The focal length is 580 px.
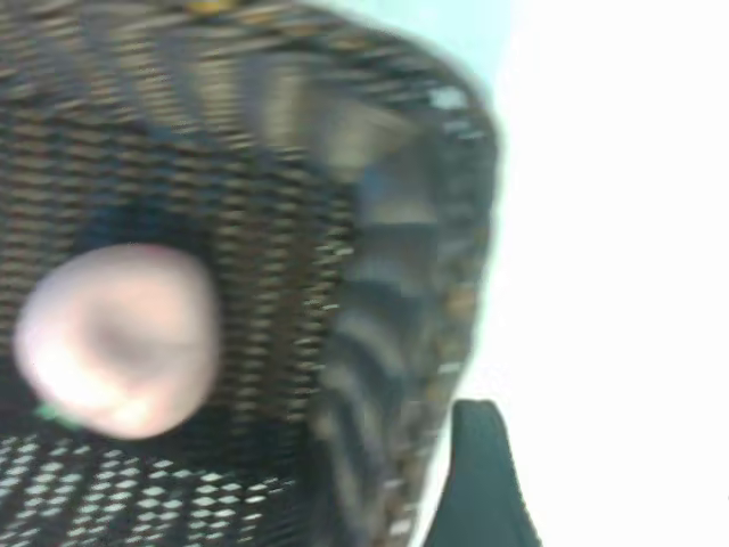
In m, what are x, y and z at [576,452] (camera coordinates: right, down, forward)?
(0.105, 0.096, 0.296)

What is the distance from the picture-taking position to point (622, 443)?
0.294 metres

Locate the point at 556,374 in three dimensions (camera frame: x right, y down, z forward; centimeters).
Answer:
(9.4, 5.7, 29.3)

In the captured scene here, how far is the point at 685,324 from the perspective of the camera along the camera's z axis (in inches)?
11.40

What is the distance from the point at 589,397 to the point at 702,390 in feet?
0.178

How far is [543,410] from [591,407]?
0.076 feet

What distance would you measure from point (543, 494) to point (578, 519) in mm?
21

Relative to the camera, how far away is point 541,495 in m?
0.298

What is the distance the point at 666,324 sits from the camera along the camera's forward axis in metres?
0.290

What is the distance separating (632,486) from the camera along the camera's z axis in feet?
0.967

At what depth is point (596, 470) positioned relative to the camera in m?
0.295

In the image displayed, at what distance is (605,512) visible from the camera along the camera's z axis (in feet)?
0.970

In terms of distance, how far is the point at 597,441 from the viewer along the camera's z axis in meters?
0.295

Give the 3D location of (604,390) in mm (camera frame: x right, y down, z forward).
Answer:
(117, 64, 293)

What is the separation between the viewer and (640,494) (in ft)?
0.966

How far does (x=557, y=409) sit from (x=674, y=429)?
0.189ft
